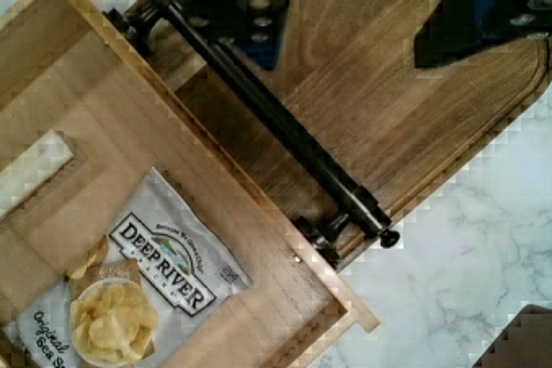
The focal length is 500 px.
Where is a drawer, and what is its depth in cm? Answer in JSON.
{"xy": [237, 246], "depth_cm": 43.7}
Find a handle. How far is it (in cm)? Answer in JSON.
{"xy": [278, 123], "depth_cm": 38.6}
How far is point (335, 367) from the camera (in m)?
0.450
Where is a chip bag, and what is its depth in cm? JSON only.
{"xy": [131, 301], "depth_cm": 40.4}
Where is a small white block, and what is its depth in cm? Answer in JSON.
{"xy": [12, 185], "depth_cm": 42.5}
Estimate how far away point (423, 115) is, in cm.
44.5
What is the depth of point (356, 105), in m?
0.452
